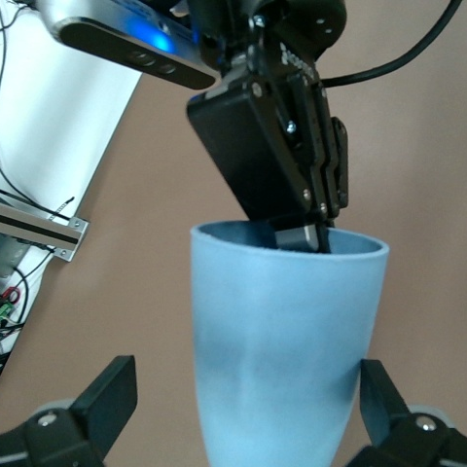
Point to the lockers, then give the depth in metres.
I can't find the lockers in this picture.
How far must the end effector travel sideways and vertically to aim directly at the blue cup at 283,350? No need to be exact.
Right by 0.02 metres; up by 0.02 metres
